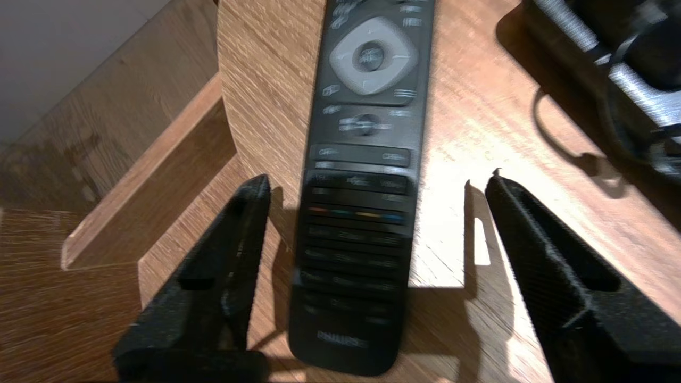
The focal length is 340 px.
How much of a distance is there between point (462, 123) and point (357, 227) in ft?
0.22

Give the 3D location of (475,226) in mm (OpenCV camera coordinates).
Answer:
(57, 14, 145)

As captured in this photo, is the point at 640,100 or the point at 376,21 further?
the point at 376,21

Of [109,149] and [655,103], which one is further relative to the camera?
[109,149]

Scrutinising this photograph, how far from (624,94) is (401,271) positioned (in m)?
0.10

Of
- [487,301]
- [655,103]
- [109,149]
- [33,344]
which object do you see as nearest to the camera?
[655,103]

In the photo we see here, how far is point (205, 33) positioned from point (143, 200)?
2.542ft

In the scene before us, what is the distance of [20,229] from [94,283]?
0.06m

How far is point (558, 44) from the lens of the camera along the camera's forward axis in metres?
0.13

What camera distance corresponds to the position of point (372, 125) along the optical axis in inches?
5.77

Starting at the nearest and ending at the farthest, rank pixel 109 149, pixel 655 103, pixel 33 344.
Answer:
1. pixel 655 103
2. pixel 33 344
3. pixel 109 149

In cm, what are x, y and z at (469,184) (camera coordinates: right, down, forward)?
(5.6, -0.4, 14.9)

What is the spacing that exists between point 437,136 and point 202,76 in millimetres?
829

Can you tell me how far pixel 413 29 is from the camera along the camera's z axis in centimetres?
15.0

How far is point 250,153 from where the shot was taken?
16.7cm

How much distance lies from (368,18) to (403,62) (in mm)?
25

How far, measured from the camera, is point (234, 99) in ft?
0.56

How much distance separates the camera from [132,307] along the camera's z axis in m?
0.26

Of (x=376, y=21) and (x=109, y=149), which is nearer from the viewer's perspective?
(x=376, y=21)

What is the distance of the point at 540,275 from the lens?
0.09 meters

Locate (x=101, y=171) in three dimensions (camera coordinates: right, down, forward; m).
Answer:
(-0.577, -0.054, 0.822)

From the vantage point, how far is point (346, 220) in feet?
0.47

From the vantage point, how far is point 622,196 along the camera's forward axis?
0.14 meters
